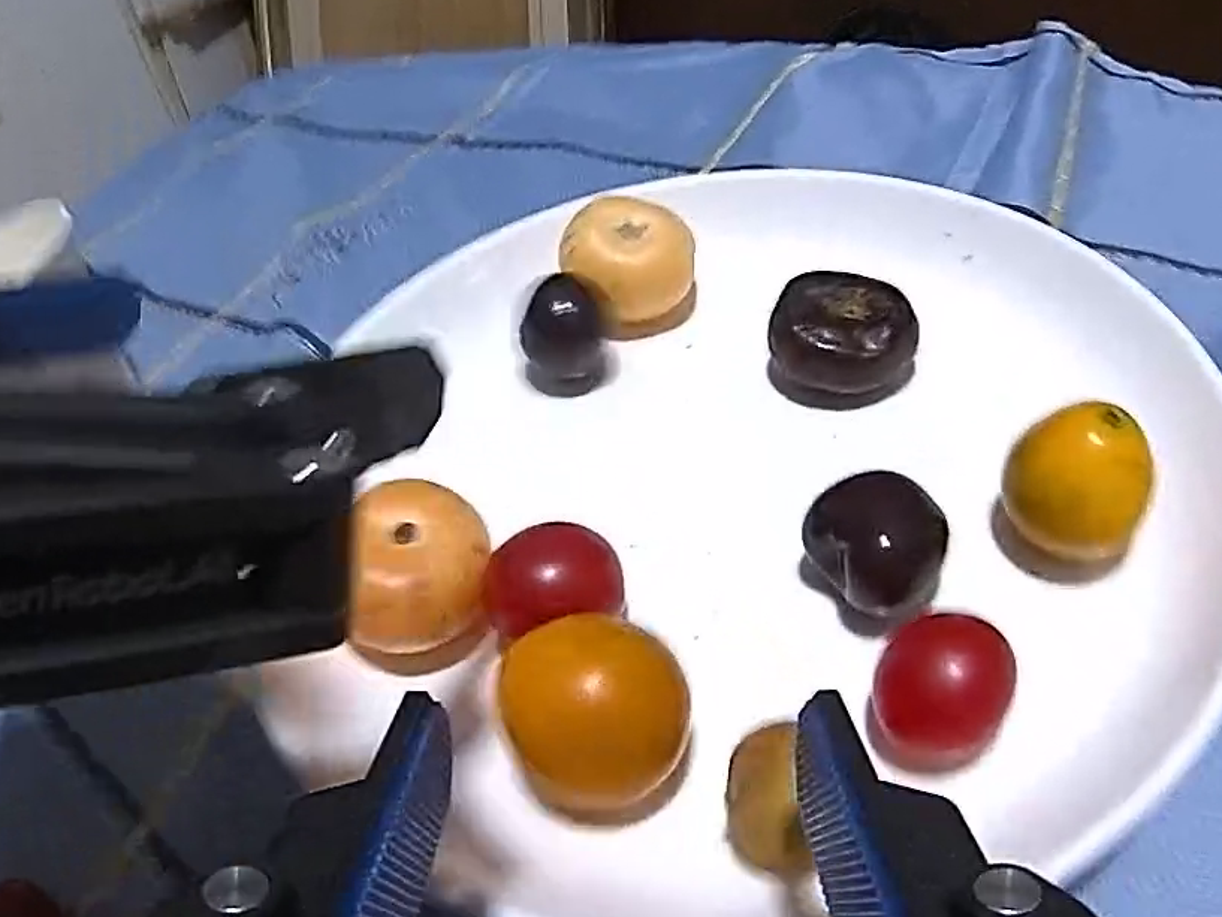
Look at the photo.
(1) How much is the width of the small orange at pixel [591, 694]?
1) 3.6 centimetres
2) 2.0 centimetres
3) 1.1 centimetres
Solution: 1
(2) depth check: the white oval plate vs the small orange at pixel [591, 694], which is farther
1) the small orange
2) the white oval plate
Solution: 2
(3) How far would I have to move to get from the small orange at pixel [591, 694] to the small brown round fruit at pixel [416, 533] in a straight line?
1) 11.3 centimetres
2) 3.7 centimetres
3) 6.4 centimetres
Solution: 3
